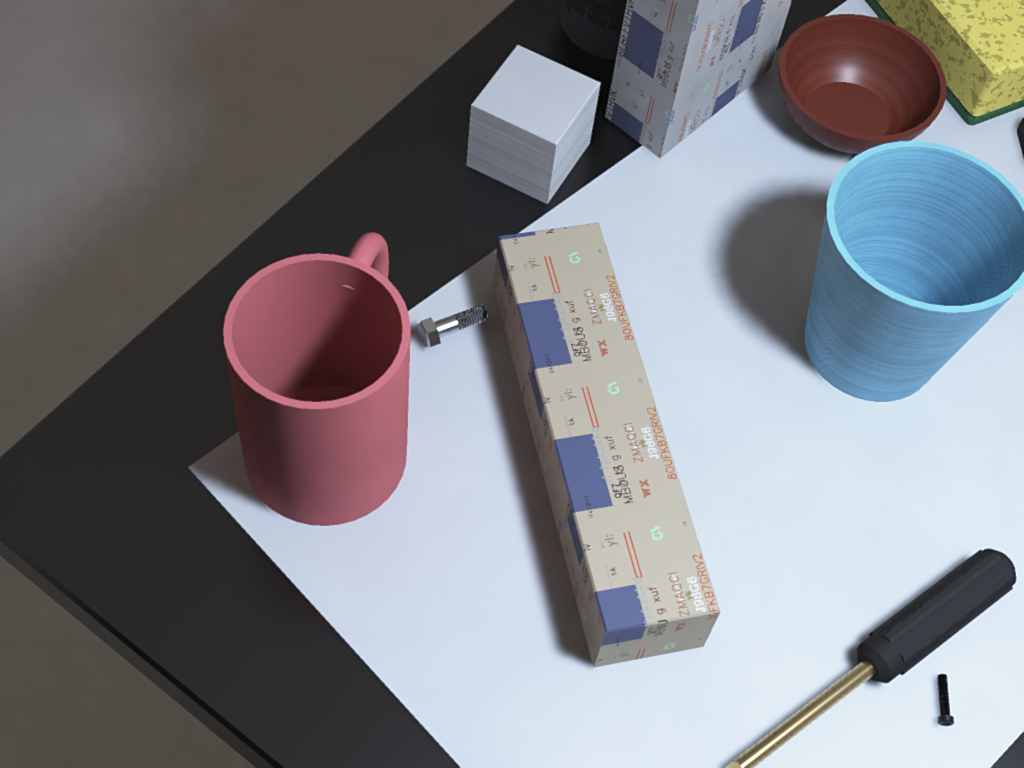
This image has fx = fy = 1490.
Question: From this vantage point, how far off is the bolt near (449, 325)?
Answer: Close to 664 mm.

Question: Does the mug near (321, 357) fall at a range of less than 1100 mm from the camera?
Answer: yes

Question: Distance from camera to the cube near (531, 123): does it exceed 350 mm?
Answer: yes

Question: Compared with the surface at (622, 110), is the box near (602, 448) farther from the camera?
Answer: no

